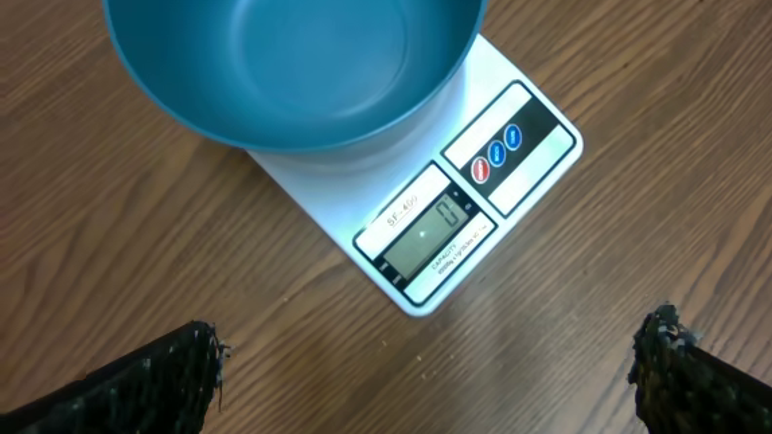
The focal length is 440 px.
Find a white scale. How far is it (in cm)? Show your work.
Pixel: (420, 194)
Edge pixels: (334, 239), (511, 62)
Size in the image = sqrt((511 - 334)^2 + (239 - 62)^2) = 250 px
Physical size ≈ 15.1 cm
Depth = focal length * physical size / size in the image = 440 * 15.1 / 250 = 26.6 cm
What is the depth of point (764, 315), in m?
0.269
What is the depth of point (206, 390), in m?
0.092
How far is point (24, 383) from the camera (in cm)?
25.3
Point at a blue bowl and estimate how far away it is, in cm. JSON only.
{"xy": [288, 46], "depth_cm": 25.0}
